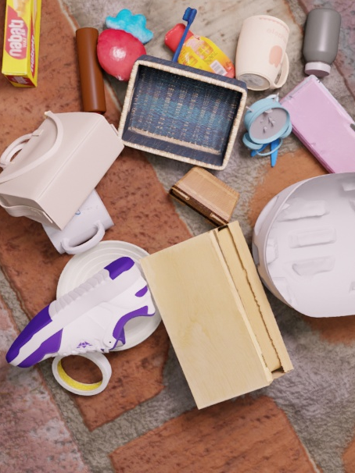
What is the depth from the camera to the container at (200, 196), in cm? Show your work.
Edges: (174, 183), (229, 221)
Real span across the view ≈ 11.2 cm
Apparent span = √((229 − 174)² + (221 − 183)²) = 67 px
Focal length ≈ 720 px
Distance from the camera = focal length × real span ÷ apparent span = 720 × 11.2 ÷ 67 = 120.4 cm
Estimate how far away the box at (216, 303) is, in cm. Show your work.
Edges: (189, 238), (247, 393)
Real span across the view ≈ 25.9 cm
Apparent span = √((247 − 189)² + (393 − 238)²) = 165 px
Distance from the camera = focal length × real span ÷ apparent span = 720 × 25.9 ÷ 165 = 113.0 cm
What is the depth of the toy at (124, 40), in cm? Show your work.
Edges: (141, 14), (115, 77)
Real span across the view ≈ 11.7 cm
Apparent span = √((141 − 115)² + (77 − 14)²) = 68 px
Distance from the camera = focal length × real span ÷ apparent span = 720 × 11.7 ÷ 68 = 123.9 cm
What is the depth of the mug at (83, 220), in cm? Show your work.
Edges: (53, 244), (107, 210)
Real span across the view ≈ 10.4 cm
Apparent span = √((107 − 53)² + (244 − 210)²) = 64 px
Distance from the camera = focal length × real span ÷ apparent span = 720 × 10.4 ÷ 64 = 117.0 cm
